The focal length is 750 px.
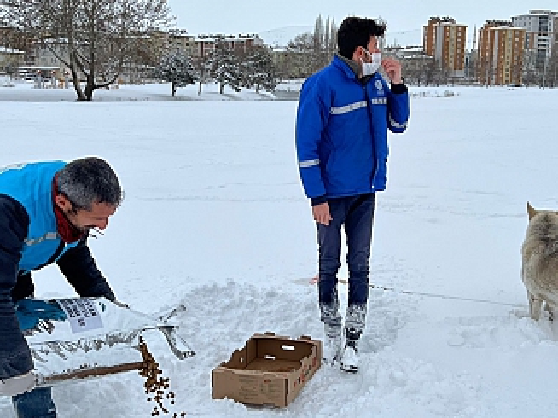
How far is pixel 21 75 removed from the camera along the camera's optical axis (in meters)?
68.0

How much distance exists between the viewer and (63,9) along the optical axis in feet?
123

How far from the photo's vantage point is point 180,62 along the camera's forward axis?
56061 millimetres

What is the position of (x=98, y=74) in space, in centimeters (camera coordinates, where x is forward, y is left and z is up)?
(4093, 976, 728)

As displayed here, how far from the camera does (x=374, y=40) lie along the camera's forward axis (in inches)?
183

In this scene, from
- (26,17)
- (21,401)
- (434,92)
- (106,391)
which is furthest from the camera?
(434,92)

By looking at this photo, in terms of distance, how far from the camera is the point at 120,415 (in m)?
4.09

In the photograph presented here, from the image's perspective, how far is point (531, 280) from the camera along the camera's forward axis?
536 centimetres

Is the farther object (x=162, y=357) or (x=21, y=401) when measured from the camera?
(x=162, y=357)

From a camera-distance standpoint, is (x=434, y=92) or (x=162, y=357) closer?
(x=162, y=357)

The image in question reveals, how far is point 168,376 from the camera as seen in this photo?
184 inches

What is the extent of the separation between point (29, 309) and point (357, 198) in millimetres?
2313

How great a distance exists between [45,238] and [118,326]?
531 mm

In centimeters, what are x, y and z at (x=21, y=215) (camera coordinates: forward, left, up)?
(279, 95, -3)

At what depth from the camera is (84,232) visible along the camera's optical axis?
3.15 metres

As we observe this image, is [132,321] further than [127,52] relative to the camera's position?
No

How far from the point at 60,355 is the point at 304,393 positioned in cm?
182

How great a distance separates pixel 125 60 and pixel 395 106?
3735cm

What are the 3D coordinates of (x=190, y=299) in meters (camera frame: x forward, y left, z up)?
(5.74, 0.68, -0.70)

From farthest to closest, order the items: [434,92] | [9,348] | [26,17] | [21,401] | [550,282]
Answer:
[434,92], [26,17], [550,282], [21,401], [9,348]

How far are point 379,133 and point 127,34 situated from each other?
36030 mm

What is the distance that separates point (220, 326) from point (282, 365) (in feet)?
2.48

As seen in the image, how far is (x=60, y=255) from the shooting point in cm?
327
